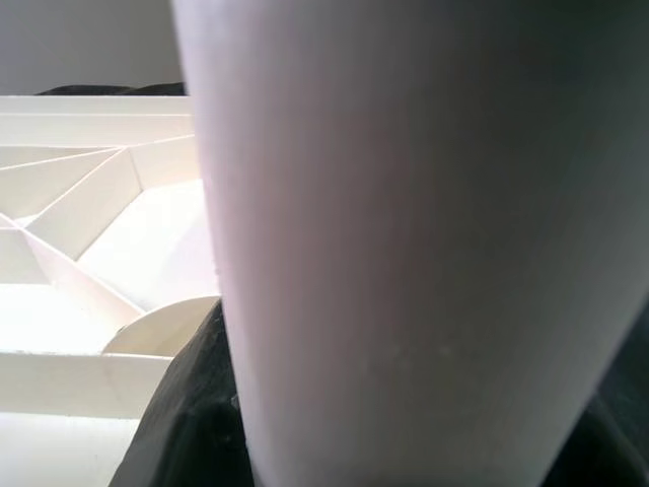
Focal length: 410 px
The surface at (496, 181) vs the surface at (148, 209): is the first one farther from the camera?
No
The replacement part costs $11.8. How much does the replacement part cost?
$11.8
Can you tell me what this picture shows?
A blurry, pale tapered object fills much of the view up close, with a white piece divided by thin raised ribs to its left and dark areas around the bottom.
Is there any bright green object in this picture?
No, nothing bright green
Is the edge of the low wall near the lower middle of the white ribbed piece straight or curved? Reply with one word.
Curved
